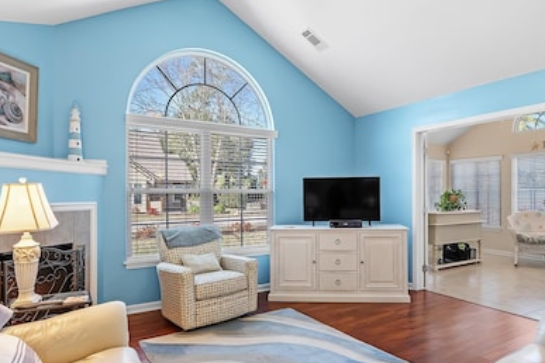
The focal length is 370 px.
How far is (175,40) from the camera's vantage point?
409 centimetres

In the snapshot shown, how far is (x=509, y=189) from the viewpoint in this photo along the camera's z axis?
6.68 m

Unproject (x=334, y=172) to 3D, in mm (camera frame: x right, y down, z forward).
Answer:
(887, -139, 5177)

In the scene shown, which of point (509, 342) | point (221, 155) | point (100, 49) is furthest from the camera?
point (221, 155)

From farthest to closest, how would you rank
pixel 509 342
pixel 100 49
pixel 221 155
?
pixel 221 155 → pixel 100 49 → pixel 509 342

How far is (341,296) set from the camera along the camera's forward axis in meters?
4.12

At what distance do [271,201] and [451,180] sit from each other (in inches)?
191

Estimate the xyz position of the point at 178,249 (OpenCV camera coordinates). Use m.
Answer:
(-0.89, 0.65, 3.74)

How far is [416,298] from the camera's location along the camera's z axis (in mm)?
4149

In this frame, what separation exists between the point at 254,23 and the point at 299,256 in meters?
2.77

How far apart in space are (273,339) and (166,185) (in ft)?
6.52

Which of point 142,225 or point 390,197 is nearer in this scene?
point 142,225

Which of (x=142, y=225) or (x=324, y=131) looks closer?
(x=142, y=225)

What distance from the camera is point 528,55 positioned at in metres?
3.13

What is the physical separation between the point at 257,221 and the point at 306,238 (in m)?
0.74

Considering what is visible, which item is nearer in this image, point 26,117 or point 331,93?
point 26,117

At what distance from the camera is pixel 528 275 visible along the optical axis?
5.14m

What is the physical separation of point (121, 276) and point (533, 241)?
19.5 feet

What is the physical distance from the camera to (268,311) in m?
3.83

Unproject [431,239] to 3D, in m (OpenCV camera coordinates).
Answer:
(2.47, 0.89, 5.61)

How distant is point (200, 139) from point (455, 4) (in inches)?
114

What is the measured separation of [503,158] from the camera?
6.73 metres

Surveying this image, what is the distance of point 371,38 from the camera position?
12.3ft
